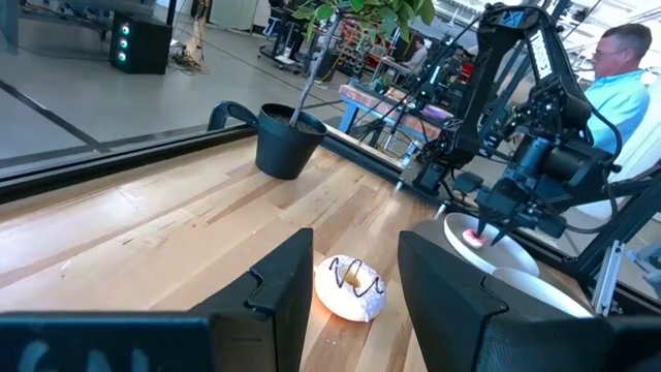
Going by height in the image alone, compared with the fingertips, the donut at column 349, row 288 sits lower.
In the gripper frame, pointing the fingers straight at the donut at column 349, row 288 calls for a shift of 7 millimeters to the right and 175 millimeters down.
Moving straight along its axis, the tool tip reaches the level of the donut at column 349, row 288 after 215 millimeters.
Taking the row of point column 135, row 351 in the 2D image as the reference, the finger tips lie above it.
